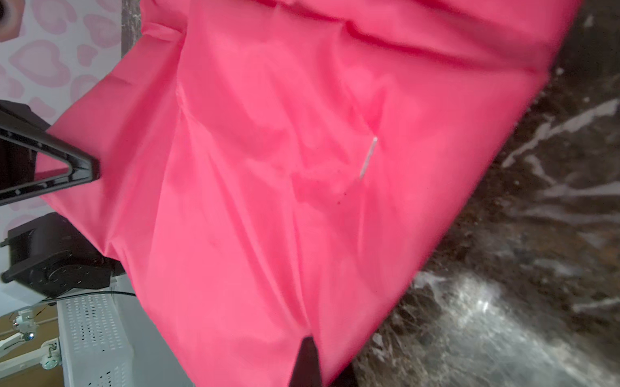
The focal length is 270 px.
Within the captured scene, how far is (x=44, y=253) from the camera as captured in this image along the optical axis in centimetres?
30.0

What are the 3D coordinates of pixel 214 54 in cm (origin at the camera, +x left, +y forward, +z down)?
(5.5, 16.0, -7.5)

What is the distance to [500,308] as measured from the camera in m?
0.119

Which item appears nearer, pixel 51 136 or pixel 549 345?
pixel 549 345

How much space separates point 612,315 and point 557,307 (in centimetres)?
1.5

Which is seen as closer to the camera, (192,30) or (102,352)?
(192,30)

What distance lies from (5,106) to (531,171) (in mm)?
299

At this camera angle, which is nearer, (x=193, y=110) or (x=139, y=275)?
(x=193, y=110)

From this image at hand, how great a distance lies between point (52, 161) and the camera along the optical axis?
0.184 metres

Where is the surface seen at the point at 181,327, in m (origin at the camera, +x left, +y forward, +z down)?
(0.085, 0.182, 0.083)

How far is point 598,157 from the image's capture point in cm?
9.6

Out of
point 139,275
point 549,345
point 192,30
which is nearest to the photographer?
point 549,345

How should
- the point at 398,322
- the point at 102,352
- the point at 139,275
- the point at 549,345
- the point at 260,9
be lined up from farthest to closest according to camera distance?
the point at 102,352
the point at 139,275
the point at 398,322
the point at 260,9
the point at 549,345

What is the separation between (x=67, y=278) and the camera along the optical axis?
1.051ft

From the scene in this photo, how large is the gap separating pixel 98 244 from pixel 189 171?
9.1cm

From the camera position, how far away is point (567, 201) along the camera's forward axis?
4.02 inches

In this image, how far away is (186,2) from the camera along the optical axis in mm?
196

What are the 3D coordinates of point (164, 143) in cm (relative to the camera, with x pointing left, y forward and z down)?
(10.8, 20.6, -3.5)

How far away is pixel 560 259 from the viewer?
10.4 centimetres

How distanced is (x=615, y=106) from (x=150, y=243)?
25.7cm

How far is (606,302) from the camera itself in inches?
3.79

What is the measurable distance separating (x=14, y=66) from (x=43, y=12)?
10.0 cm

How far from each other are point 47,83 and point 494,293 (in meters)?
0.731
